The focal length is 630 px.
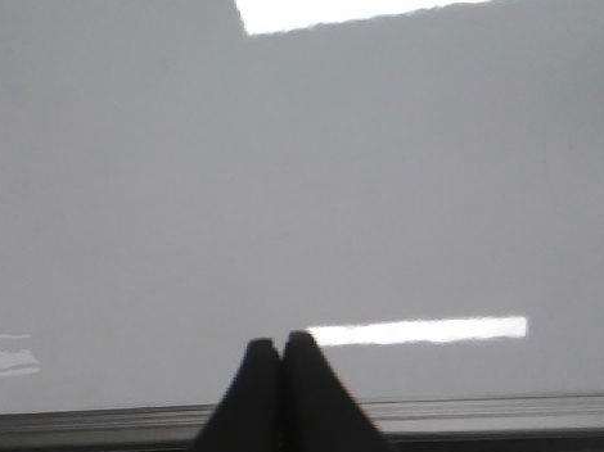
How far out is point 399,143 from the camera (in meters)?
0.344

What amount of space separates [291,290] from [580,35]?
0.207 meters

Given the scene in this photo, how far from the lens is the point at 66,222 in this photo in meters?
0.360

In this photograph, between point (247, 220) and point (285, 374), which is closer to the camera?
point (285, 374)

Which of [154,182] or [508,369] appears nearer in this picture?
[508,369]

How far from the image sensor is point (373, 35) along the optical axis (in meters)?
0.358

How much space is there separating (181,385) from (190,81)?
0.567 feet

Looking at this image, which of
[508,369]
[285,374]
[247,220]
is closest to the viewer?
[285,374]

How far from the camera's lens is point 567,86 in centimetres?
33.9

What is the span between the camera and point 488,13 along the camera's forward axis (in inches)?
13.83

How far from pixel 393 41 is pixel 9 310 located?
0.867ft

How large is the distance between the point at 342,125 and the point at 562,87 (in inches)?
4.62

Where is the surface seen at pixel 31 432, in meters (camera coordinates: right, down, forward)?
(-0.144, 0.109, 0.336)

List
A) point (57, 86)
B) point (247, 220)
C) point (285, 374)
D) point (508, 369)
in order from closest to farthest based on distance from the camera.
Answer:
point (285, 374) → point (508, 369) → point (247, 220) → point (57, 86)

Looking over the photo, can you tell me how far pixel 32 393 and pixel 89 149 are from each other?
0.459 ft

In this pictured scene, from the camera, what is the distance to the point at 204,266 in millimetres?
344

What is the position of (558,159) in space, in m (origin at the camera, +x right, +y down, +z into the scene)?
(0.133, -0.035, 0.333)

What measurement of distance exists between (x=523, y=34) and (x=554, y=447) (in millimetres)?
214

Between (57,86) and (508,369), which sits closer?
(508,369)

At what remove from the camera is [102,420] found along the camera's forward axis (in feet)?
1.093

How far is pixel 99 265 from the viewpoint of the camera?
352 mm

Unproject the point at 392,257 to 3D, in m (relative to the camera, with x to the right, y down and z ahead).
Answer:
(0.048, 0.016, 0.333)

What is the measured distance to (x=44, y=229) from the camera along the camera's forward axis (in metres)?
0.361
